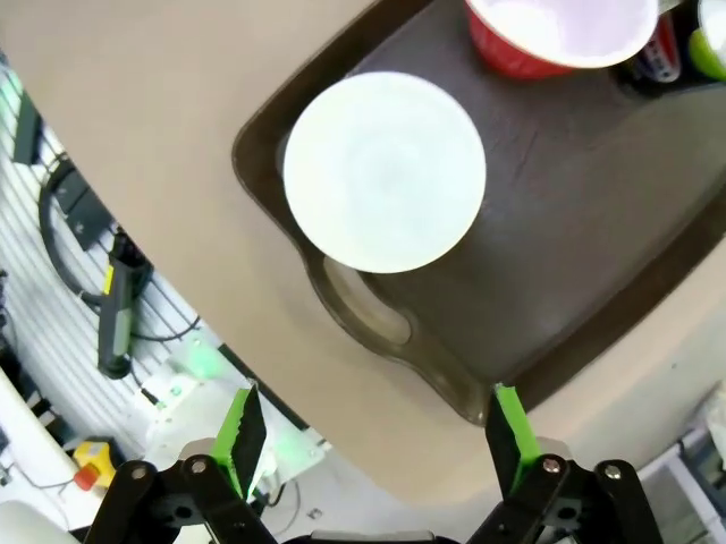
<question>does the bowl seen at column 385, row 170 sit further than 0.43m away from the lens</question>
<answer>nope</answer>
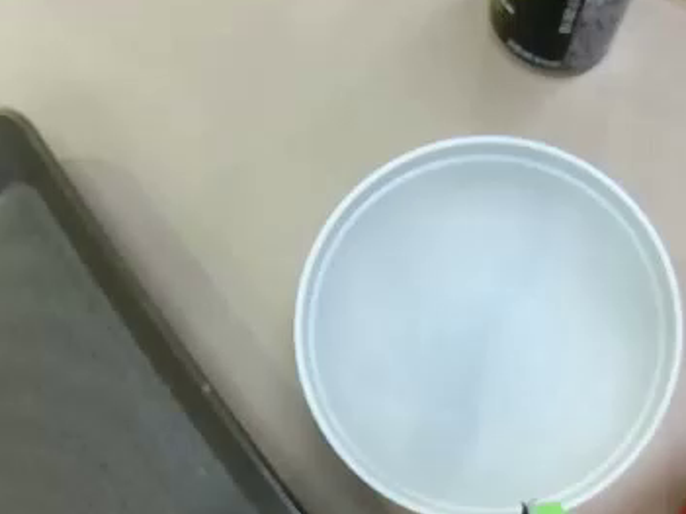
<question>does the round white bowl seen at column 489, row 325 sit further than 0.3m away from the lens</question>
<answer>nope</answer>
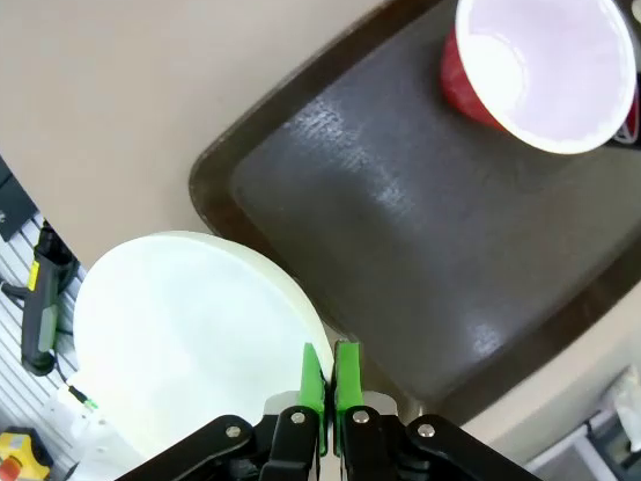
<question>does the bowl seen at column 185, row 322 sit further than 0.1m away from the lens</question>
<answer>yep</answer>
